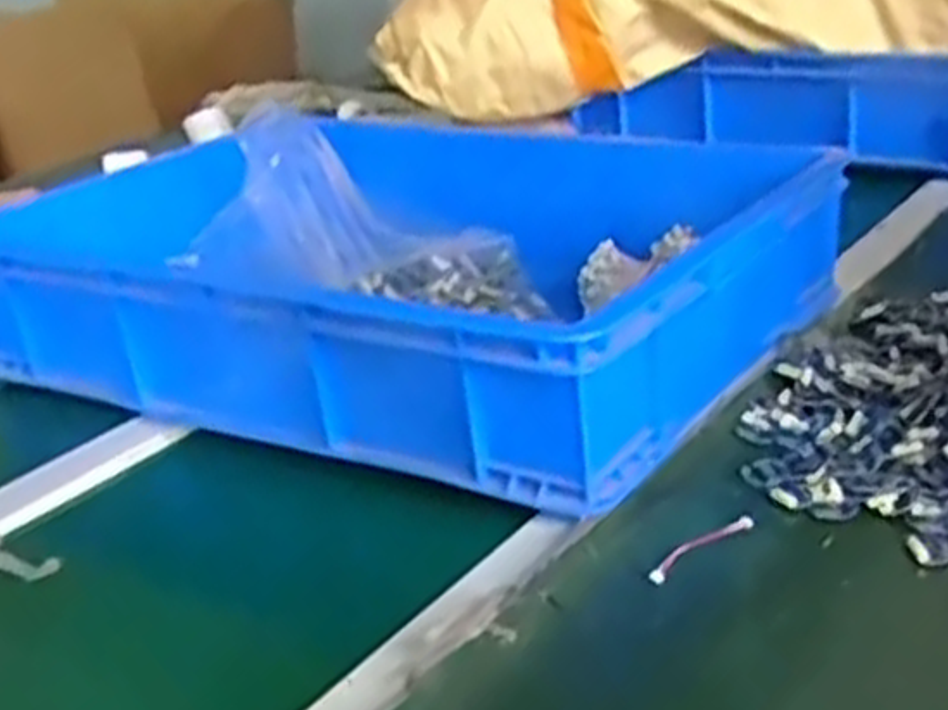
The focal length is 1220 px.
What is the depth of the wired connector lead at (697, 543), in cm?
69.5
